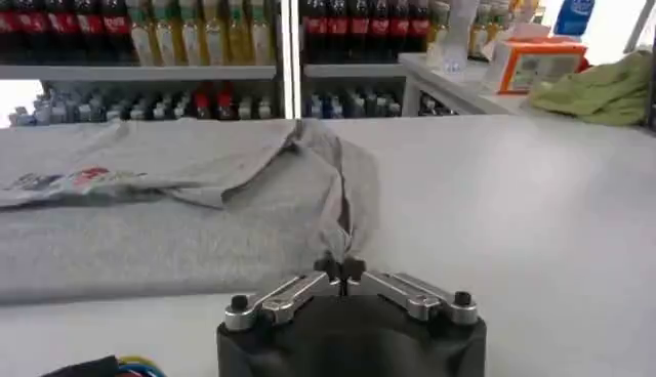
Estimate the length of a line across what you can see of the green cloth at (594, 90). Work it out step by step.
Actual size: about 8.7 cm
Opposite edges: (587, 70), (605, 123)
Apparent size = sqrt((605 - 587)^2 + (123 - 70)^2) = 56 px
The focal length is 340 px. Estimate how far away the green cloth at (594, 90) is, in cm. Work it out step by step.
Depth = focal length * actual size / apparent size = 340 * 8.7 / 56 = 52.8 cm
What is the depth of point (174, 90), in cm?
117.7
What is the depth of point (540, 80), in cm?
63.0
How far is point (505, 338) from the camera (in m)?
0.18
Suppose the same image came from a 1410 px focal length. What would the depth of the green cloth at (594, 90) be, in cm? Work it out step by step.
Depth = focal length * actual size / apparent size = 1410 * 8.7 / 56 = 219.1 cm
